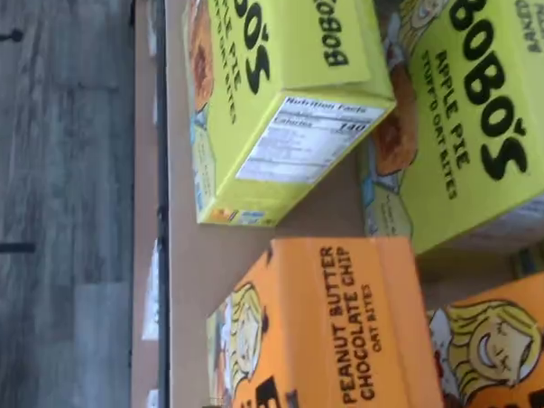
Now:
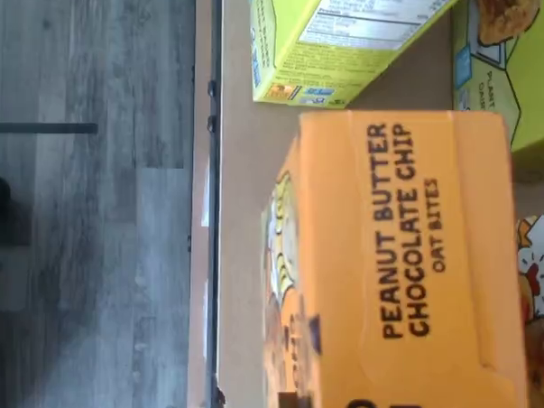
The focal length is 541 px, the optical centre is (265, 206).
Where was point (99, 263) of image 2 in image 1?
[34, 386]
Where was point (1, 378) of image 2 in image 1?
out of view
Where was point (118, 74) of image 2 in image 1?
[58, 195]
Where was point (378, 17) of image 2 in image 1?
[294, 162]
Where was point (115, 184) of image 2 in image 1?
[52, 302]
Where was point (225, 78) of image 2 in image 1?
[172, 205]
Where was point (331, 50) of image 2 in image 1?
[261, 184]
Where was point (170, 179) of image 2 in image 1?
[109, 294]
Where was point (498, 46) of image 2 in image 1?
[391, 176]
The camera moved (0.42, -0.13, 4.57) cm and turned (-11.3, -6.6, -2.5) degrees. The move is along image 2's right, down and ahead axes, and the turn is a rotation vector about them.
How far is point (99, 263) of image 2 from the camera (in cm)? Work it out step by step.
Match in image 1: (34, 386)
Lens distortion: small
Without the rotation = (34, 386) rotated by (11.3, 6.6, 2.5) degrees = (108, 261)
Parallax in x = 108 - 99 = 9 px, too small to triangulate
Depth ≈ 94.2 cm
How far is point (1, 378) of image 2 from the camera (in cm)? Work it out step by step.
Match in image 1: out of view, so can't triangulate
Depth ≈ 89.1 cm
